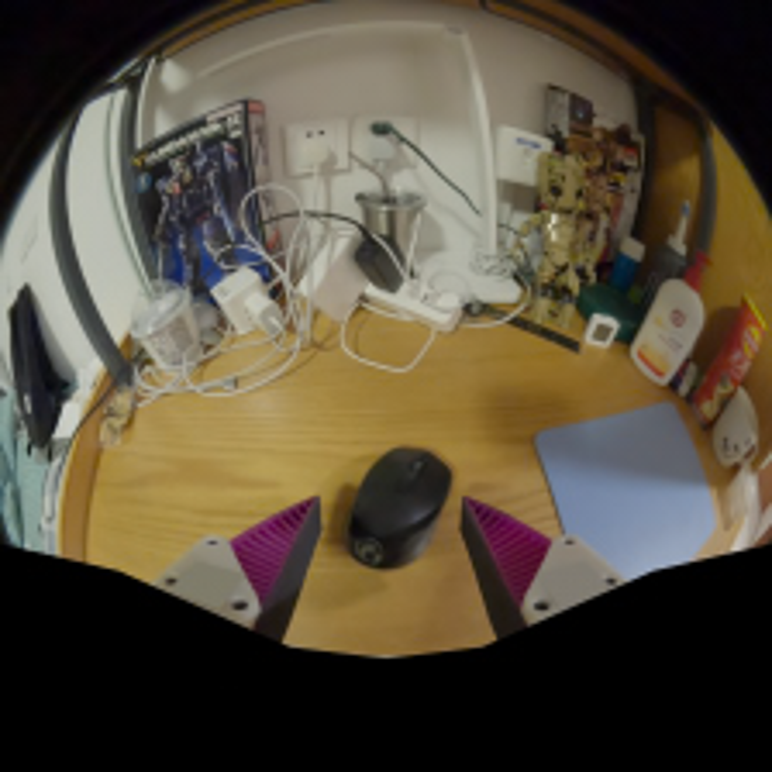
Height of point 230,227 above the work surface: 12.8 cm
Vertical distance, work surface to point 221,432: 0.0 cm
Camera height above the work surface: 22.9 cm
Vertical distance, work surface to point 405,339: 0.0 cm
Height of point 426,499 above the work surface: 3.0 cm
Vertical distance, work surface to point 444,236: 4.8 cm
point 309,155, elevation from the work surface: 19.9 cm
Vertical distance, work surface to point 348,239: 10.4 cm
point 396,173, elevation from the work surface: 15.6 cm
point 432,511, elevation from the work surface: 2.9 cm
